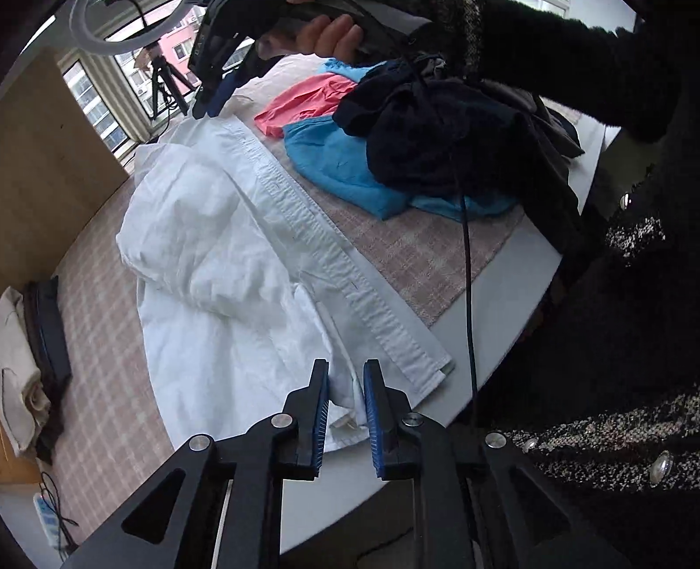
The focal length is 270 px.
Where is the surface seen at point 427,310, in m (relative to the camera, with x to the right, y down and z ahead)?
(0.071, 0.023, 0.241)

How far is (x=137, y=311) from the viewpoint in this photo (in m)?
0.264

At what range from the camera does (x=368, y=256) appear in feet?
0.873

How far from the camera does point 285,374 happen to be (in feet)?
0.693

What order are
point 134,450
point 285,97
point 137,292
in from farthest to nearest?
point 285,97 > point 137,292 > point 134,450

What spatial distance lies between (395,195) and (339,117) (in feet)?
0.412

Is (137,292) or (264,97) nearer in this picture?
(137,292)

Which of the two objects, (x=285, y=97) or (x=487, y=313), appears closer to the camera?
(x=487, y=313)

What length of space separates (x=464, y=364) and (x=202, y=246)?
278 mm

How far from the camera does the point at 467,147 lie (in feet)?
0.753

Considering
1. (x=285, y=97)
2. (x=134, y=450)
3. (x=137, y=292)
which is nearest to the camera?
(x=134, y=450)

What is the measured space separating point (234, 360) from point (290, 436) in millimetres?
183

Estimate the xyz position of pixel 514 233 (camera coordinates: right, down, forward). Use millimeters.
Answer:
(185, -59, 263)

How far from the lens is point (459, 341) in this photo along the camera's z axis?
0.746ft

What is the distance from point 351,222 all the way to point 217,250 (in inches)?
5.57

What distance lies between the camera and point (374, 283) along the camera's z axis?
0.250 meters

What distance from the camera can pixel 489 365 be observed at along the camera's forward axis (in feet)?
0.706

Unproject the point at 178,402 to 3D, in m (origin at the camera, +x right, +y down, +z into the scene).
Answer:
(-0.173, 0.118, 0.216)

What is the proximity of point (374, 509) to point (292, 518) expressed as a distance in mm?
75

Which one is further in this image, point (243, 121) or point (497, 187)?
point (243, 121)

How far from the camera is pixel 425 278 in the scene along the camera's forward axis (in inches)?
9.95

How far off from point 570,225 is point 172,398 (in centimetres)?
47.5

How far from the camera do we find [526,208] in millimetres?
262
